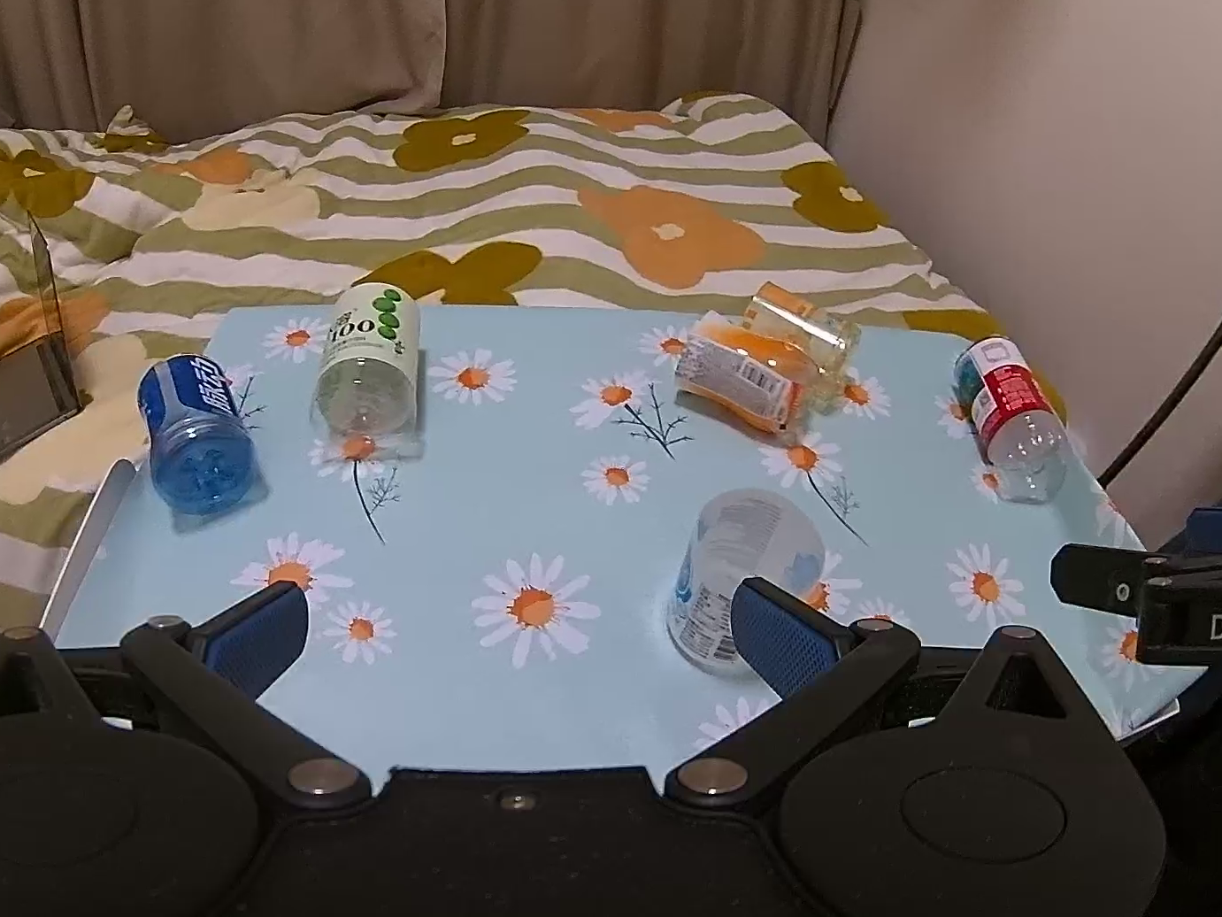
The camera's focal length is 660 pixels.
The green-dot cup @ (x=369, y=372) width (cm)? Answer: 6.0 cm.
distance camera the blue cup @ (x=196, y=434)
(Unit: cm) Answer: 34.3 cm.
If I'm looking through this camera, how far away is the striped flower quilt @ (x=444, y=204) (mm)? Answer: 986 mm.
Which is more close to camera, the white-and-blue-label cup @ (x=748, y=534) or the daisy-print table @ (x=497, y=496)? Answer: The white-and-blue-label cup.
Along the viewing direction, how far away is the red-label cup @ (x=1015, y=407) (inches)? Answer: 14.2 in.
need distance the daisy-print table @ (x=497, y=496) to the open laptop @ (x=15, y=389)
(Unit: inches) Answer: 29.3 in.
